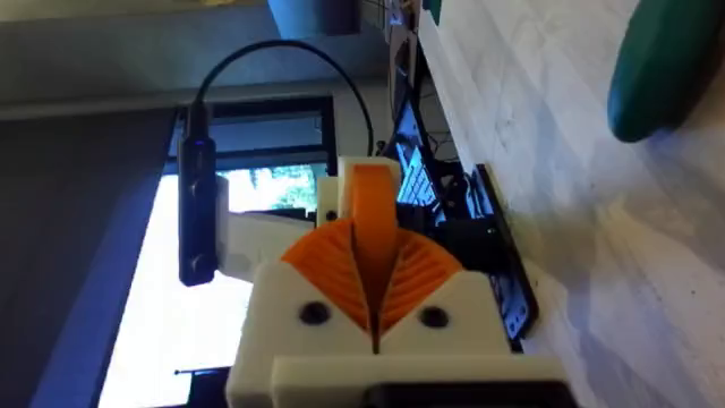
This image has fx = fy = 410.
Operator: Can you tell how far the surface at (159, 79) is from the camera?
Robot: 323.9 centimetres
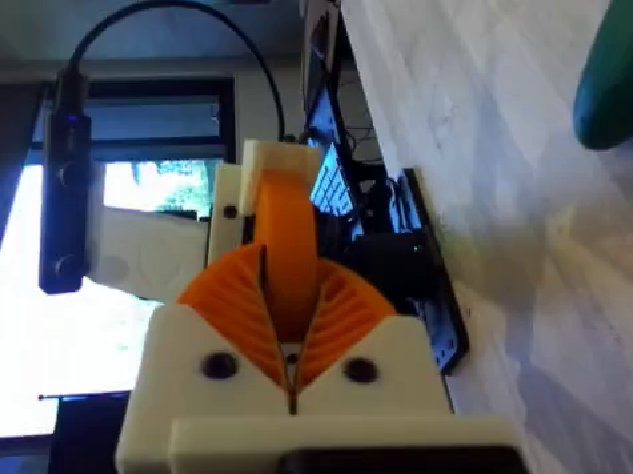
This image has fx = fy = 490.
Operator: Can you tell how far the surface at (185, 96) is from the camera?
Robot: 330.0 centimetres
